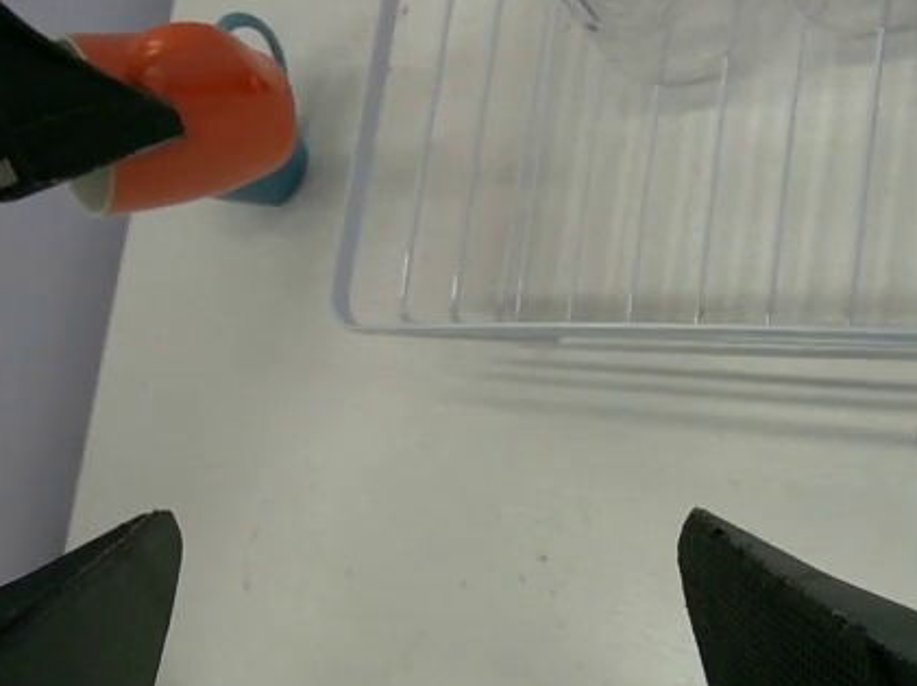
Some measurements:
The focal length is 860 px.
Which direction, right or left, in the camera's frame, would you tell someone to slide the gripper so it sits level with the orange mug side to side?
left

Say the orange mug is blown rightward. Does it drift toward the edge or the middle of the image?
the middle

